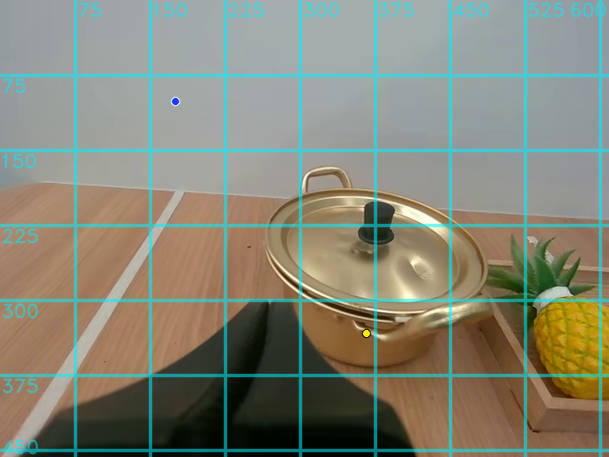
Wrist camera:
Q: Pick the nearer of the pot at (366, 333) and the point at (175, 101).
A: the pot at (366, 333)
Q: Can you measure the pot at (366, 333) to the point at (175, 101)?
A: 34.7 cm
